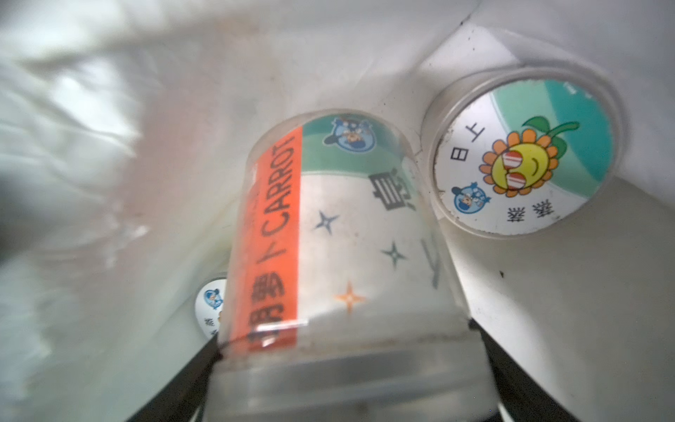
Horizontally speaking, is the sunflower jar near <522, 157> between the carrot jar near <328, 234> and the right edge of the image?
A. yes B. no
-> A.
If y grows downward from the top of the photo, does the sunflower jar near <522, 157> have a bigger y than the carrot jar near <328, 234>?
A. no B. yes
-> A.
Suppose the carrot jar near <328, 234> and the sunflower jar near <522, 157> swapped spots. In the image, which side of the sunflower jar near <522, 157> would the carrot jar near <328, 234> then be on: right or left?
A. right B. left
-> A.
If detections are sorted by top-left-origin y in descending order, which comes first, the sunflower jar near <522, 157> or the carrot jar near <328, 234>?
A. the carrot jar B. the sunflower jar
-> A.
